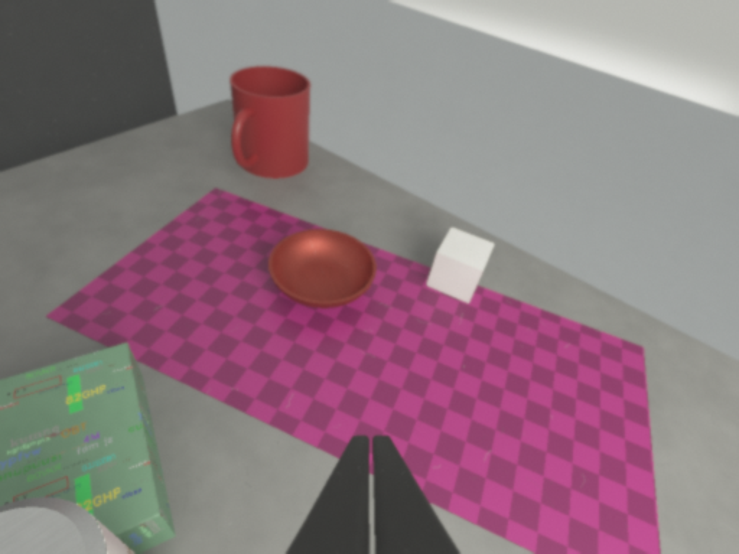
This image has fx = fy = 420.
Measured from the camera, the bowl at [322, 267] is 40 centimeters away.
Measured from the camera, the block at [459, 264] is 37 centimeters away.
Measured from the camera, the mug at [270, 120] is 45 centimeters away.
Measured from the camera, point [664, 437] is 32 centimeters away.
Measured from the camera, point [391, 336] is 36 centimeters away.
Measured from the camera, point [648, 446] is 31 centimeters away.
